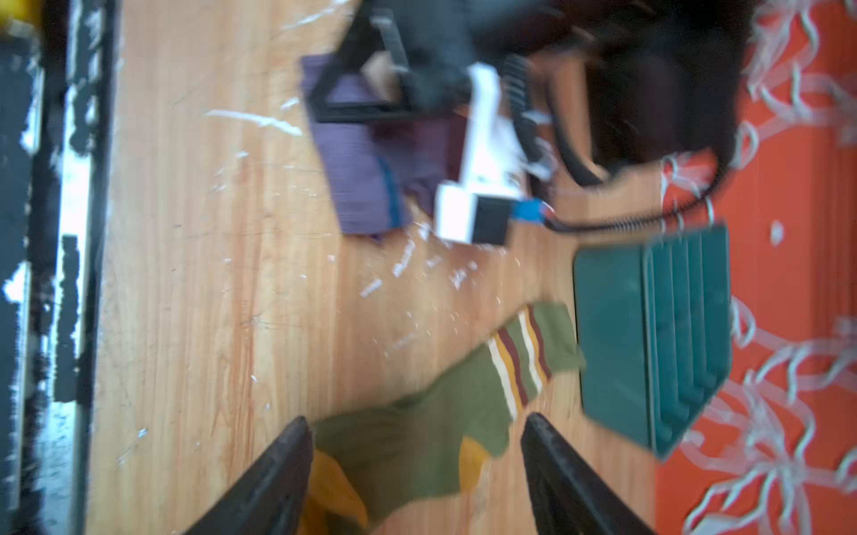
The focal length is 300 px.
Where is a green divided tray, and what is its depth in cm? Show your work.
Location: (650, 333)
Edge pixels: (649, 240), (664, 460)
Size in pixels = sqrt((664 - 649)**2 + (460 - 240)**2) = 221 px
True size ~ 23.6 cm
Depth = focal length * true size / size in pixels = 300 * 23.6 / 221 = 32.0 cm
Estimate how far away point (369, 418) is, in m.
0.216
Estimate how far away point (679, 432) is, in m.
0.367
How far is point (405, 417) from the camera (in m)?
0.225
